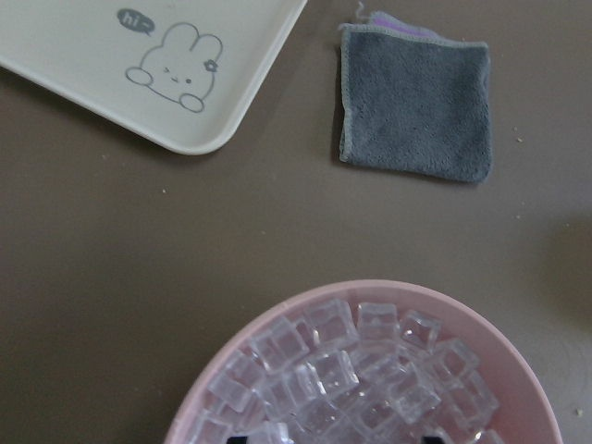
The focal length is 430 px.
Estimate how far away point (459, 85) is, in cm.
34.8
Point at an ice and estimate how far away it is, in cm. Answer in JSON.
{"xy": [376, 318], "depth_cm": 23.6}
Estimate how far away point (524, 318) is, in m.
0.33
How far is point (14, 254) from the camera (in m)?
0.27
